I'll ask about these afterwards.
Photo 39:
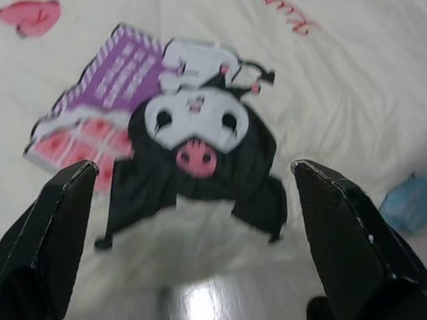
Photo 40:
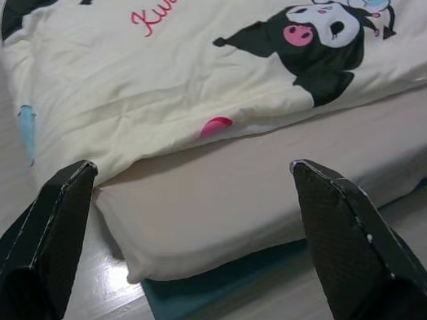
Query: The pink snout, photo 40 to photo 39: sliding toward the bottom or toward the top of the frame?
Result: toward the bottom
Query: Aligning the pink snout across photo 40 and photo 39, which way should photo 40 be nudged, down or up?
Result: down
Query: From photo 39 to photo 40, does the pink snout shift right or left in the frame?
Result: right
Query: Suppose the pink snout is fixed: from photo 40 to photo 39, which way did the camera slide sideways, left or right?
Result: right
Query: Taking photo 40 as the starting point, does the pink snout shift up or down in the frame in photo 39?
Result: down
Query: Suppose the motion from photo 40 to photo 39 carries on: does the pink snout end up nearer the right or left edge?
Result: left
